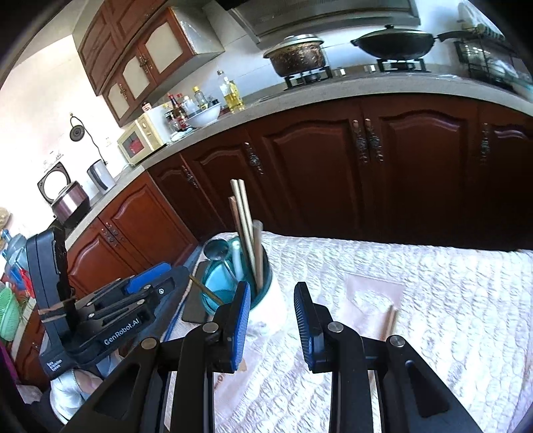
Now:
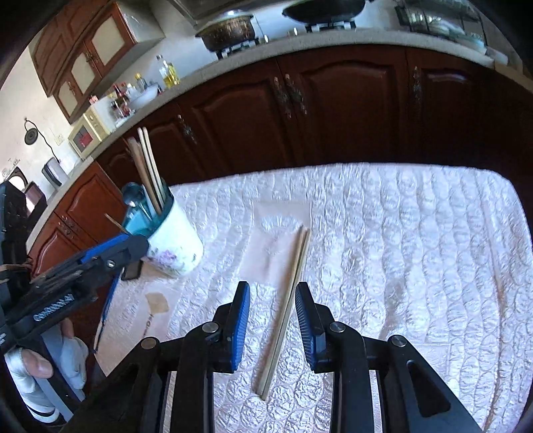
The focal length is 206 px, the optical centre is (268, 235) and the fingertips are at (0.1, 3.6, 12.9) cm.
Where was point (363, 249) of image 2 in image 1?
[439, 333]
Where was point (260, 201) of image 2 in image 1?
[355, 275]
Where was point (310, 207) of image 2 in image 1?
[402, 289]
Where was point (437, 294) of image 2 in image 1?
[485, 373]
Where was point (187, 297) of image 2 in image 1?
[269, 361]
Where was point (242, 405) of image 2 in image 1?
out of view
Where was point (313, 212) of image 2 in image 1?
[404, 294]
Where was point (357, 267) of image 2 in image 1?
[433, 349]
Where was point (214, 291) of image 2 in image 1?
[301, 360]
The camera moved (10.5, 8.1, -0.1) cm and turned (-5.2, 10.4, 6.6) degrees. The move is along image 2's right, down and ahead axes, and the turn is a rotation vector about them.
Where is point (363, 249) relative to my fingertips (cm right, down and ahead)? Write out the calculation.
In image 1: (439, 333)
Lens distortion: too large to triangulate
Depth by eye ≈ 26.4 cm
Right of the camera ≈ 13.2 cm
Down from the camera ≈ 2.0 cm
From the fingertips = (right, down, depth) - fingertips = (13.2, 2.0, 26.4) - (0.1, 3.6, 12.9) = (13.1, -1.6, 13.5) cm
Between the fingers? no
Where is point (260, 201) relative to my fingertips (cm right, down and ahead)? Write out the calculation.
In image 1: (355, 275)
Lens distortion: too large to triangulate
Depth by eye ≈ 35.1 cm
Right of the camera = (x - centre x) × depth / focal length = (260 - 268) × 35.1 / 206 = -1.4 cm
Down from the camera = (y - centre y) × depth / focal length = (201 - 235) × 35.1 / 206 = -5.8 cm
From the fingertips = (right, down, depth) - fingertips = (-1.4, -5.8, 35.1) - (0.1, 3.6, 12.9) = (-1.5, -9.4, 22.2) cm
Between the fingers? no
